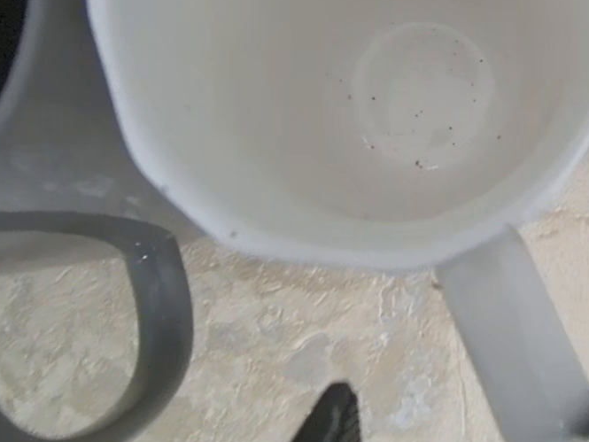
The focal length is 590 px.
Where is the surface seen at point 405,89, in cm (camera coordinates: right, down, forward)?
(3.3, -3.8, 18.2)

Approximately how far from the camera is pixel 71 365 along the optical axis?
0.222 meters

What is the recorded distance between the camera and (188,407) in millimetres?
212

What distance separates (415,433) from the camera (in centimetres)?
19.2

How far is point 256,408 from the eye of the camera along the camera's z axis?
0.206m

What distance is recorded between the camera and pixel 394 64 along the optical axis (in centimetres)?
18.2

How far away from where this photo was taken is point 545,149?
84 mm

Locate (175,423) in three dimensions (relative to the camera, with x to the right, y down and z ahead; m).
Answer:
(-0.030, 0.053, 0.213)

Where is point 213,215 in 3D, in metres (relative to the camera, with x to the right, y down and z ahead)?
(-0.010, -0.001, 0.090)

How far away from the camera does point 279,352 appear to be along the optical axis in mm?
203

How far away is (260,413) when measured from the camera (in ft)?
0.673

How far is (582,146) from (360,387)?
134 mm

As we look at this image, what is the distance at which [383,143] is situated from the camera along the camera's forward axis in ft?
0.608
